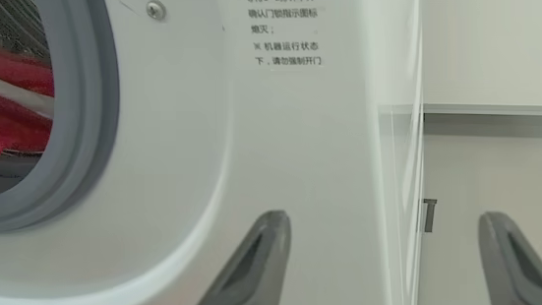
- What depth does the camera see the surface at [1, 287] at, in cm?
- 38.2 centimetres
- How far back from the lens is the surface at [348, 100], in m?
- 0.211 metres
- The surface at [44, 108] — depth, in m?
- 0.352 metres
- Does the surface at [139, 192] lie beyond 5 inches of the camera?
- Yes
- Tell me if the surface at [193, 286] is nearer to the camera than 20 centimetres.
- No
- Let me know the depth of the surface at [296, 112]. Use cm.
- 22.1 centimetres
